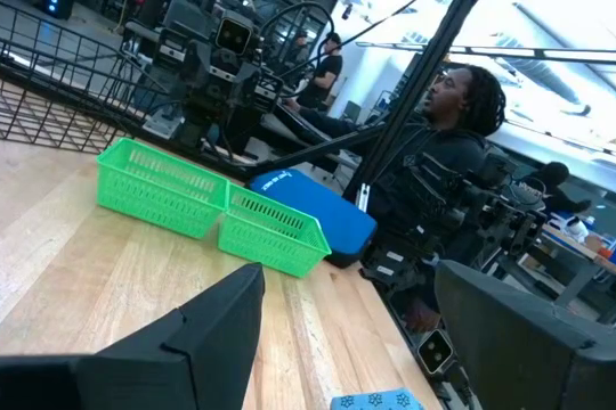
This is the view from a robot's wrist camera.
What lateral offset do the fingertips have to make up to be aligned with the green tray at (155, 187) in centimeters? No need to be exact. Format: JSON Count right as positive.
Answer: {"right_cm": -20}
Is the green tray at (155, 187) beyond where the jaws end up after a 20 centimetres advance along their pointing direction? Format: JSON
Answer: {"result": true}
